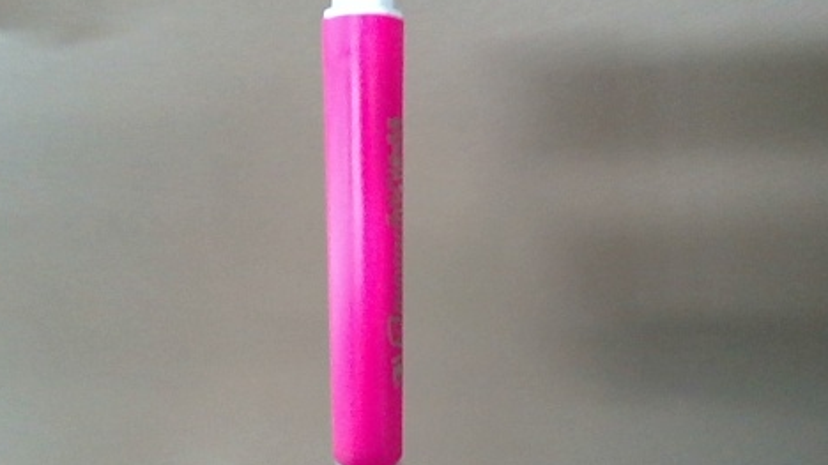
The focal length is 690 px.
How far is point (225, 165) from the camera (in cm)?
29.6
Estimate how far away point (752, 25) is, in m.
0.196
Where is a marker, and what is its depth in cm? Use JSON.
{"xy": [363, 29], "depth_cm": 12.1}
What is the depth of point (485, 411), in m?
0.293
